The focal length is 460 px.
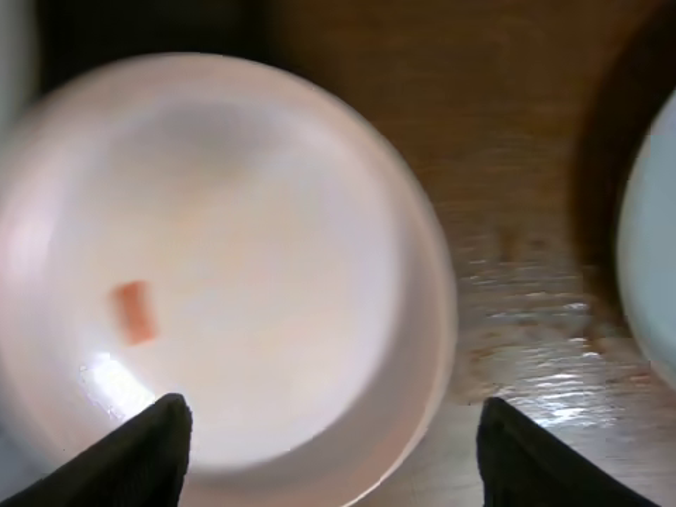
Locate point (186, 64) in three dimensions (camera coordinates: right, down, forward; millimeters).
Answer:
(-63, -79, 189)

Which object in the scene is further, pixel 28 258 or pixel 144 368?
pixel 144 368

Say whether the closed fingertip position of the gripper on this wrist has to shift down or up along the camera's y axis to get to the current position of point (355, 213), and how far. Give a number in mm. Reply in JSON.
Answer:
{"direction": "up", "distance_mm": 52}

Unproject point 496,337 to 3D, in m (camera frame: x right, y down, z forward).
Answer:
(0.073, 0.039, 0.212)

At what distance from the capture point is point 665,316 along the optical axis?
0.209 meters

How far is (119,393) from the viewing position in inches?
8.25

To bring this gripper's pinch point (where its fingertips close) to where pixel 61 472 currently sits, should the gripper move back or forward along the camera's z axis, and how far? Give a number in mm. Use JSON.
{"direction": "back", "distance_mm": 33}

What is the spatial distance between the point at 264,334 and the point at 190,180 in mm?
76

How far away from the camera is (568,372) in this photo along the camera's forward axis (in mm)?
216

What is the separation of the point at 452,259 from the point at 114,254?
0.151m

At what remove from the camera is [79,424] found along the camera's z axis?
0.212 m

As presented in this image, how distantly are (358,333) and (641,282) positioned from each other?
0.128 m

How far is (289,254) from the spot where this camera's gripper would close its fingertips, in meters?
0.115

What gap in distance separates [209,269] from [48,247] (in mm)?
68

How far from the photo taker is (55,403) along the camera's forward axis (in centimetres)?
20.9

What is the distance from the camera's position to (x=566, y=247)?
8.12 inches

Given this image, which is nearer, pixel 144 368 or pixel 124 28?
pixel 124 28

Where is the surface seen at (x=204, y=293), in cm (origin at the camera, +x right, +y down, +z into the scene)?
(-6.0, 1.8, 20.5)

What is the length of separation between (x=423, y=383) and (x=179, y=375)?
4.48 inches

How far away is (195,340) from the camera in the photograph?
0.209 metres

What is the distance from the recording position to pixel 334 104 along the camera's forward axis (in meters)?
0.193

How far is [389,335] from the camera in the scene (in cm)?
21.1

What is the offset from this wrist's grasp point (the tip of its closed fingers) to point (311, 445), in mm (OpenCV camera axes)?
(-11, 56, 121)

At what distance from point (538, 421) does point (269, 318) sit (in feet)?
0.452
